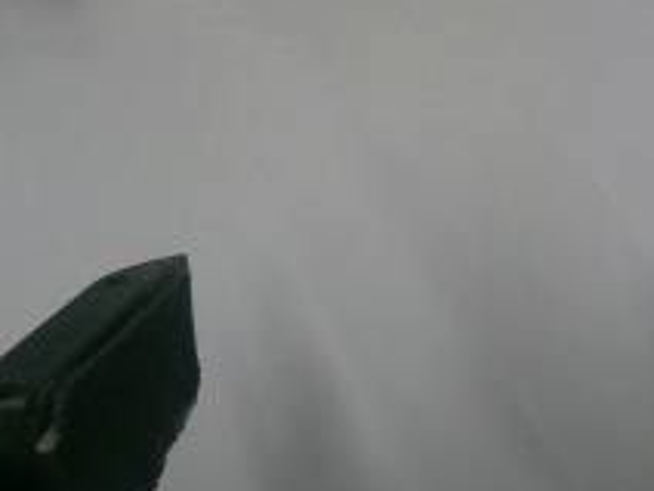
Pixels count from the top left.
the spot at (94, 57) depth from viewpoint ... 0.212 meters
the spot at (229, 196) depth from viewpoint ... 0.178 meters
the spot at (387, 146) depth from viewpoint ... 0.182 meters
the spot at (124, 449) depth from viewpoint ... 0.078 meters
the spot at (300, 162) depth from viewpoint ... 0.182 meters
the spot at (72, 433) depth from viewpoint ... 0.069 meters
